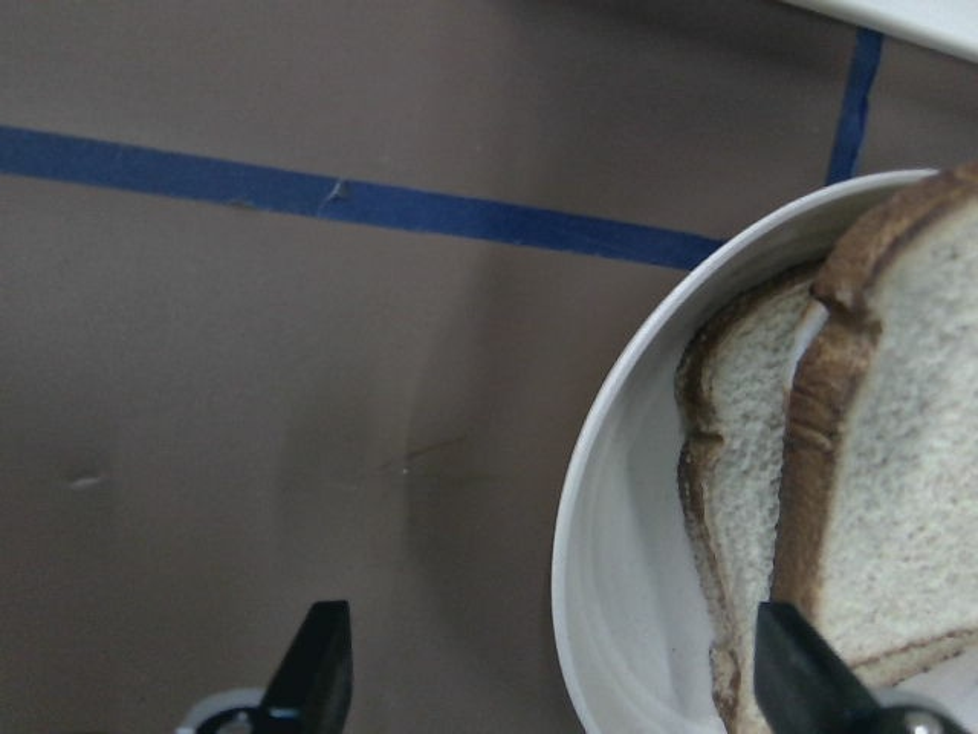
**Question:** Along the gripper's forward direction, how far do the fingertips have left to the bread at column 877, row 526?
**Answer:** 2.4 cm

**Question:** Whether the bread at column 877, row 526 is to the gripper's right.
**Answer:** Yes

